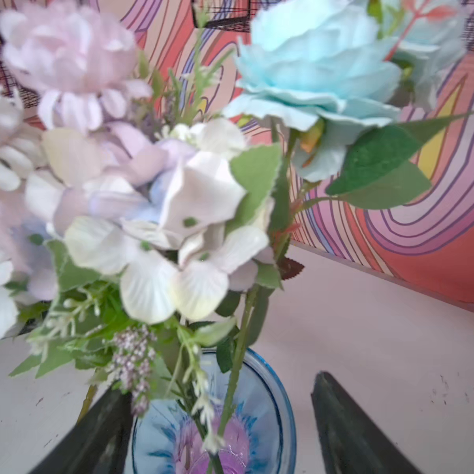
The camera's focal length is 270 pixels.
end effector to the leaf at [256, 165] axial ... 0.028 m
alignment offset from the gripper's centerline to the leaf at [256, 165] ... 0.012 m right and 0.067 m up
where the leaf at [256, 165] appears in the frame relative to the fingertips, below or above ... above
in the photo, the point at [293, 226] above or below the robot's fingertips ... above
